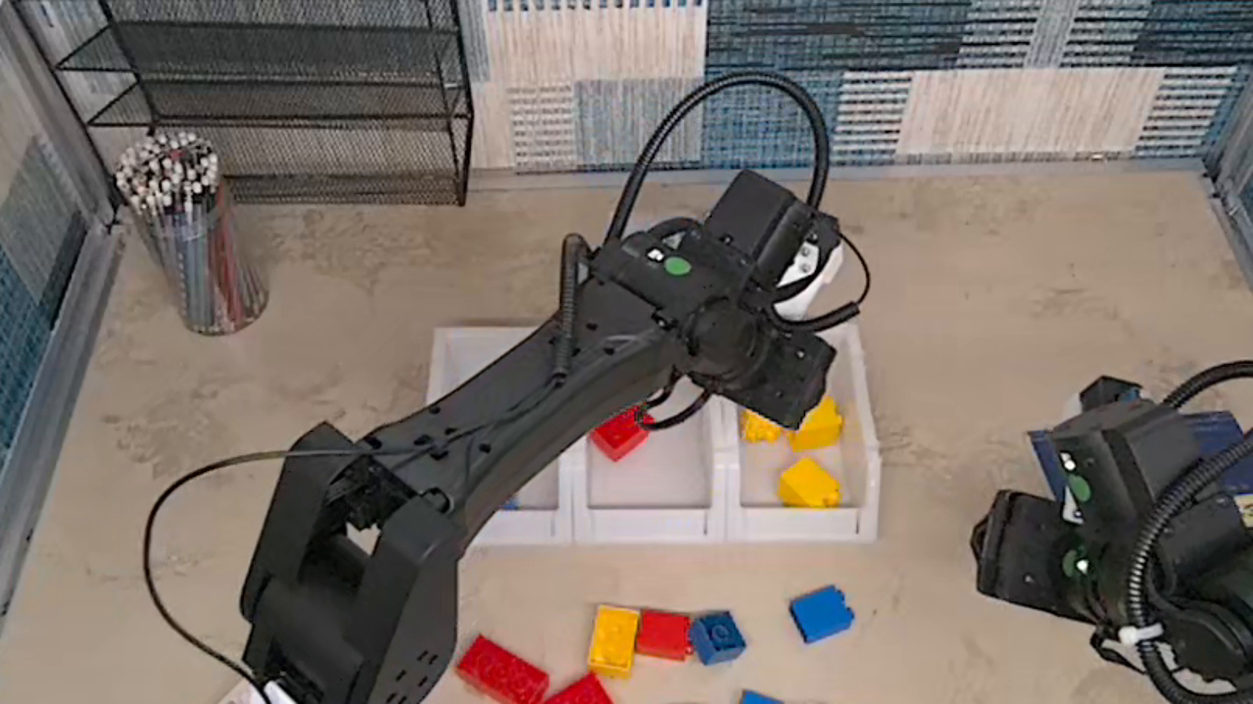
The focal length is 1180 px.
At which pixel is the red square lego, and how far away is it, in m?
(659, 633), 0.912 m
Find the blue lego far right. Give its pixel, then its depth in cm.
(821, 614), 91.8 cm
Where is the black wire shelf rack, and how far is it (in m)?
(286, 16), 1.112 m
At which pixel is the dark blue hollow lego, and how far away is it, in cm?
(718, 636), 88.9 cm
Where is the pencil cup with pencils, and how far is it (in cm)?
(178, 190), 97.7 cm
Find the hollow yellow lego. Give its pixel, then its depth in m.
(614, 648), 0.905 m
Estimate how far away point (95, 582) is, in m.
0.955
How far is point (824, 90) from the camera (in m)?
1.195
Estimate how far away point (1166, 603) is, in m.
0.568
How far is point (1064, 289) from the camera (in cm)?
113.7
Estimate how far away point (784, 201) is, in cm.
72.1
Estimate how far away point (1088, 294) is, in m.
1.134
